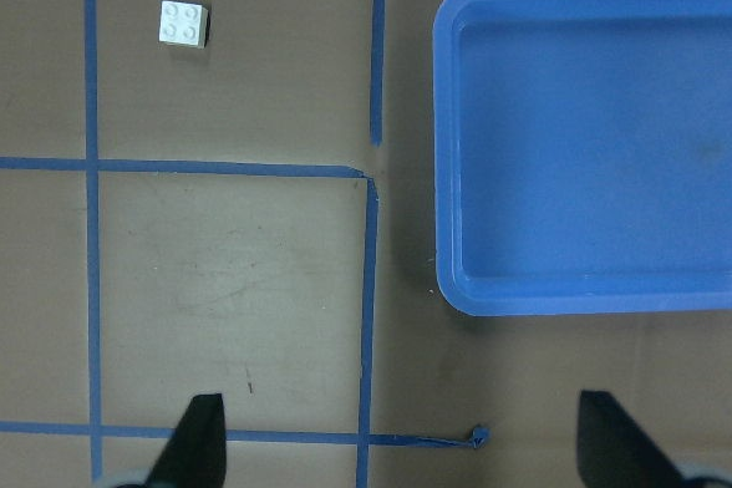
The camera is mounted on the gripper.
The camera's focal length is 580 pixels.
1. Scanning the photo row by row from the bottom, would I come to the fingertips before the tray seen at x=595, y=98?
Yes.
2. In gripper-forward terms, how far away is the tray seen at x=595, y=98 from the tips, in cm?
About 33.5 cm.
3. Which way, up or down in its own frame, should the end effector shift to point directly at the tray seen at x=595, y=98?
Up.
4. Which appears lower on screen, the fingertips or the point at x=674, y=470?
The point at x=674, y=470.
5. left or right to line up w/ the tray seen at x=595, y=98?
Right.
